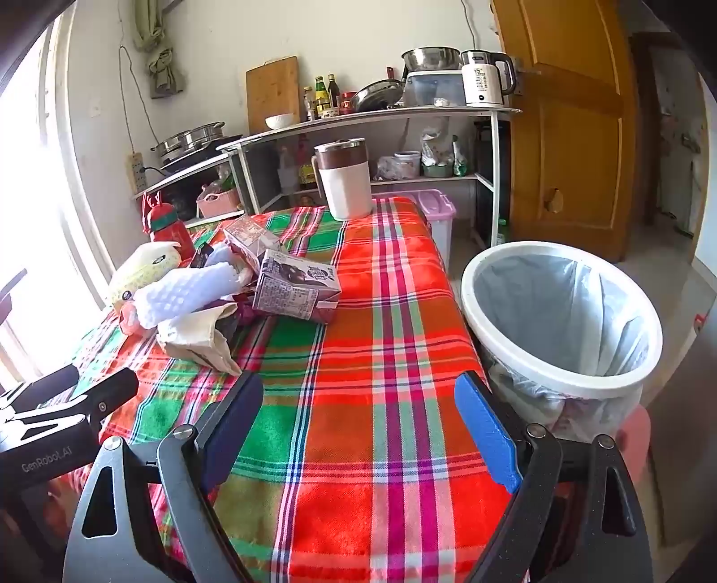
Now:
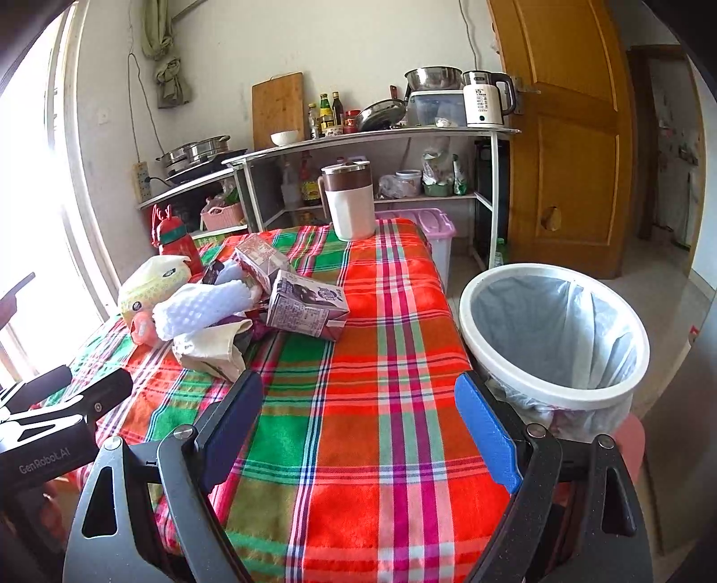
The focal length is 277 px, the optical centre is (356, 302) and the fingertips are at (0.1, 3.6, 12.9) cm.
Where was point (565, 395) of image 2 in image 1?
[576, 383]
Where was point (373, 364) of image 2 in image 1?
[367, 348]
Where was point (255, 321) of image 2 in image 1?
[242, 304]
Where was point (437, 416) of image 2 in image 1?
[437, 406]
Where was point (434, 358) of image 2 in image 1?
[435, 341]
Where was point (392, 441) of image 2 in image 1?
[388, 434]
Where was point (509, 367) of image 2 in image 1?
[516, 351]
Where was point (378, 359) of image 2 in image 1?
[373, 343]
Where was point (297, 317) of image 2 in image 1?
[284, 298]
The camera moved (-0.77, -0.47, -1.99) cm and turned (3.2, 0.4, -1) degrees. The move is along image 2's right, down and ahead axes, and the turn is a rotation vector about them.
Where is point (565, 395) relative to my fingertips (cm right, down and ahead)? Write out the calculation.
Same point in image 1: (576, 383)
Lens distortion: too large to triangulate
Depth ≈ 15.9 cm
Right of the camera ≈ 16.1 cm
Down from the camera ≈ 7.2 cm
From the fingertips = (right, down, depth) − fingertips = (16.1, 7.2, 15.9) − (0.1, 3.6, 12.9) = (16.0, 3.6, 3.0) cm
Between the fingers? no
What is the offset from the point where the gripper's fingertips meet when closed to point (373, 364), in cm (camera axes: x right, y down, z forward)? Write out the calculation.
Same point in image 1: (367, 348)
Lens distortion: small
With the camera's turn undone = (367, 348) rotated by (-3.2, -0.4, 1) degrees = (364, 364)
Parallax in x = 364 − 373 = -9 px, too small to triangulate
Depth ≈ 23.6 cm
Right of the camera = (x − centre x) × depth / focal length = (373 − 356) × 23.6 / 277 = 1.4 cm
Down from the camera = (y − centre y) × depth / focal length = (364 − 302) × 23.6 / 277 = 5.3 cm
From the fingertips = (right, down, depth) − fingertips = (1.4, 5.3, 23.6) − (0.1, 3.6, 12.9) = (1.3, 1.7, 10.7) cm
Between the fingers? no
